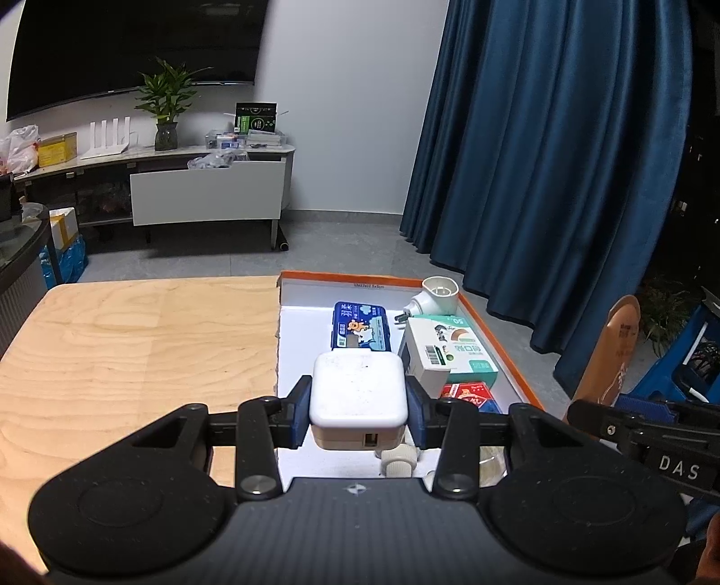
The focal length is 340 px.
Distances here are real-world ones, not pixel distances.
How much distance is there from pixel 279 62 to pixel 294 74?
0.324ft

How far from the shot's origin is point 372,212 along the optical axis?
1.868m

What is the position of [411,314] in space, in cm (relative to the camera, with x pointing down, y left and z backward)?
(0.8, -6.3, -40.1)

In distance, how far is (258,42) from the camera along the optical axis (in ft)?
3.684

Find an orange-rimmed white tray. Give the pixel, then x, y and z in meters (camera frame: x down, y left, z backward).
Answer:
(301, 330), at (0.026, 0.066, -0.382)

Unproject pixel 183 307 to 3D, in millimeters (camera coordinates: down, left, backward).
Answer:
(-1, 222, -384)

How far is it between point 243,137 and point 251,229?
47.3 cm

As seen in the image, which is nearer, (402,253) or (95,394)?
(95,394)

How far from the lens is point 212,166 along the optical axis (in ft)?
3.544

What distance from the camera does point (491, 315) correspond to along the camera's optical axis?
4.179ft

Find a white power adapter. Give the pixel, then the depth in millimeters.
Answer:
(358, 387), 133 millimeters

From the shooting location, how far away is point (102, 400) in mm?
238

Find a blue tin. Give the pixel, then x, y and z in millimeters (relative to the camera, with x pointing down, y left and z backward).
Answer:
(359, 326), at (20, 0, -349)

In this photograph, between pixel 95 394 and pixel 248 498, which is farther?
pixel 95 394

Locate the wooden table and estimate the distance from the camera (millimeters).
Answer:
[135, 351], 301 millimeters

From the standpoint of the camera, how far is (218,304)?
1.315 ft

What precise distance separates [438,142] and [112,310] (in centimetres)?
153.8

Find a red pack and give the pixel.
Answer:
(470, 396)

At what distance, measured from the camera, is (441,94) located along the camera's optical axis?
137.2cm

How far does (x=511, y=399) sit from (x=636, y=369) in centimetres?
134.1

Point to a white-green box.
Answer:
(446, 351)

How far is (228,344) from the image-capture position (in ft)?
1.126

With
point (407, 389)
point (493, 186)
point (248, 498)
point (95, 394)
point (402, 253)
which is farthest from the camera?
point (402, 253)
